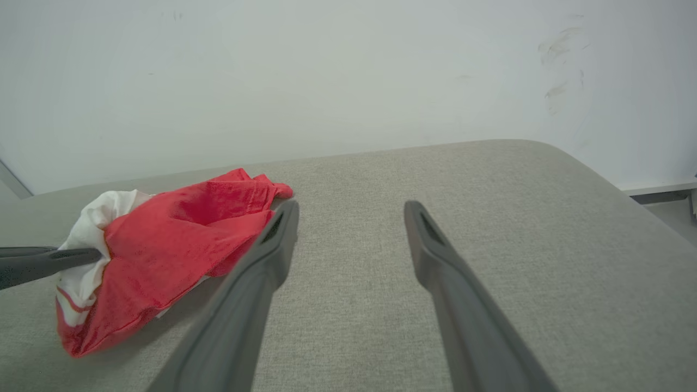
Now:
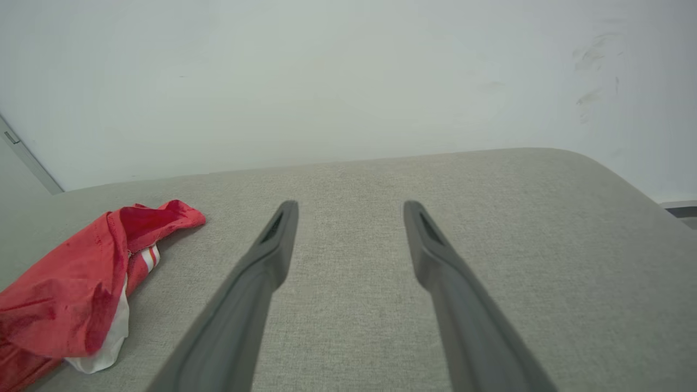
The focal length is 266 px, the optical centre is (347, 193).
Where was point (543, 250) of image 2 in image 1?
[508, 234]
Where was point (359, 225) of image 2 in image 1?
[333, 217]
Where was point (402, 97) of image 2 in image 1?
[377, 93]
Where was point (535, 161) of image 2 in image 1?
[504, 152]
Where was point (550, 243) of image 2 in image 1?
[514, 227]
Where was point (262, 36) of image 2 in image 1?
[235, 32]
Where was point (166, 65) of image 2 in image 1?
[136, 62]
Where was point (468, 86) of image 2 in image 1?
[441, 81]
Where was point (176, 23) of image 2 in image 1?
[145, 19]
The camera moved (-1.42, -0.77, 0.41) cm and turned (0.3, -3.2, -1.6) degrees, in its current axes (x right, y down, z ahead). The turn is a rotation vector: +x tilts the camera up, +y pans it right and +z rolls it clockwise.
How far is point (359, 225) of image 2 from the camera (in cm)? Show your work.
Match in image 1: (333, 217)
Lens distortion: small
Corrected for the turn = (333, 217) rotated by (-0.3, 3.2, 1.6) degrees = (347, 218)
Shift in x = 347 - 359 = -12 px
Pixels from centre = 347 - 347 = 0 px
Depth = (focal length × move right - pixels from centre × move ahead) / shift = (266 × (-1.42) - 0 × 0.41) / (-12) = (-377.72 - 0) / (-12) = -377.72 / (-12) = 31.5 cm
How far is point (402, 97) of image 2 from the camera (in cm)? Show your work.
Match in image 1: (377, 93)
Lens distortion: small
Corrected for the turn = (377, 93) rotated by (-0.3, 3.2, 1.6) degrees = (395, 95)
Shift in x = 395 - 402 = -7 px, too small to triangulate
Depth ≈ 55.3 cm
